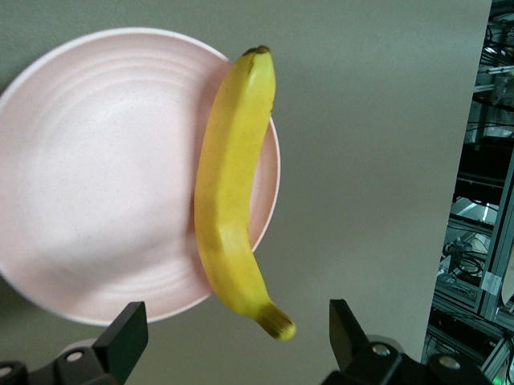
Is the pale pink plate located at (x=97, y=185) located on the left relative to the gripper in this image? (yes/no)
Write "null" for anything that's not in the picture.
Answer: yes
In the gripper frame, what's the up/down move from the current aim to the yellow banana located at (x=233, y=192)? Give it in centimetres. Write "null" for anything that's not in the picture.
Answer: 5.4 centimeters up
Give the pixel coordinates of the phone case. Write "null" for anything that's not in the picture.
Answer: null
